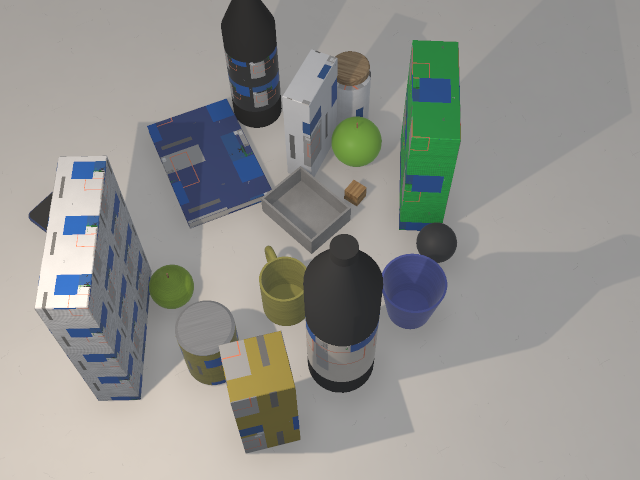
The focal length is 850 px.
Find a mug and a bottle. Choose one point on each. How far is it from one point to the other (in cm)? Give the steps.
Mug: at (282, 285), depth: about 119.1 cm
Bottle: at (342, 314), depth: about 91.2 cm
Offset across the image: about 7.8 cm
Depth offset = 119.1 - 91.2 = 27.9 cm
Distance = sqrt(offset across the image^2 + depth offset^2) = sqrt(7.8^2 + 27.9^2) = 29.0 cm
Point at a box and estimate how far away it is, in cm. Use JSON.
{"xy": [95, 279], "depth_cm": 90.2}
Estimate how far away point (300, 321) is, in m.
1.166
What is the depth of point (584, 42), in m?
1.415
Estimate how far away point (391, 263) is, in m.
1.121
